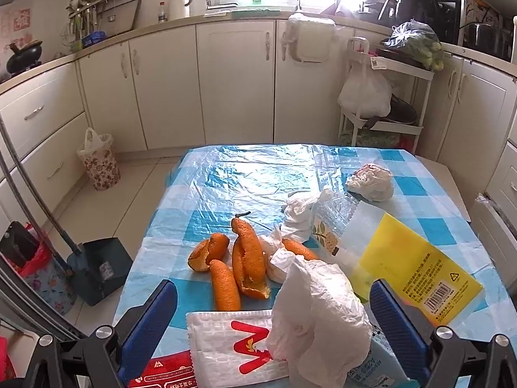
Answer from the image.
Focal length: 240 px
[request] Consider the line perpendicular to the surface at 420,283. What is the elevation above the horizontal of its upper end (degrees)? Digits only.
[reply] 26
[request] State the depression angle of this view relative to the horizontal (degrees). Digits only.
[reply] 37
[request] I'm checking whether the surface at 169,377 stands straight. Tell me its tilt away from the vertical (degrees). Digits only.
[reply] 88
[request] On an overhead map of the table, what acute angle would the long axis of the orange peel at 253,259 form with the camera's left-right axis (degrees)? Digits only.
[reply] 75
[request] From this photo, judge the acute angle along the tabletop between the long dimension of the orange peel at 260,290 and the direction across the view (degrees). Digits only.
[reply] 61
